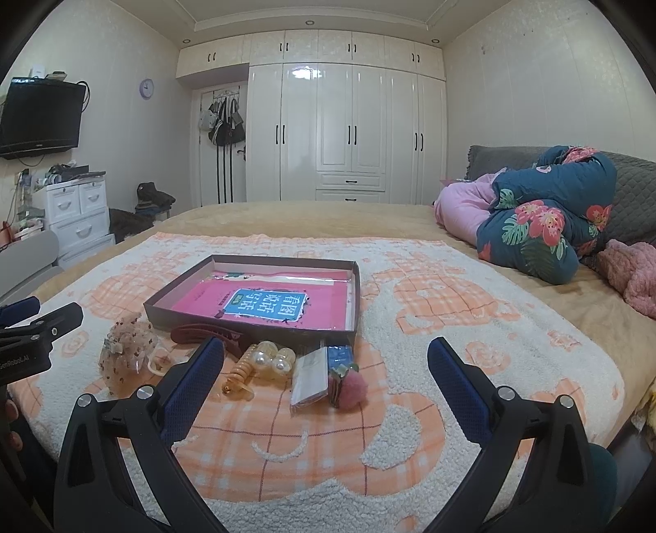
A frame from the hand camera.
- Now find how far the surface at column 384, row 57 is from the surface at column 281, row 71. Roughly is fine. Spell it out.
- One hundred twenty-three centimetres.
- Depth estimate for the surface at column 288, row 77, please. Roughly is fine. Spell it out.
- Two hundred twenty-two centimetres.
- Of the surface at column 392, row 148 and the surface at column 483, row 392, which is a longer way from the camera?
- The surface at column 392, row 148.
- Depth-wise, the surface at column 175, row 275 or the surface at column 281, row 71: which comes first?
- The surface at column 175, row 275.
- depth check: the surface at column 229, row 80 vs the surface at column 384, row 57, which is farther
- The surface at column 229, row 80.
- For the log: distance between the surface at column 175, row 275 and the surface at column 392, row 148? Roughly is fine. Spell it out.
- Two hundred seventy-five centimetres.
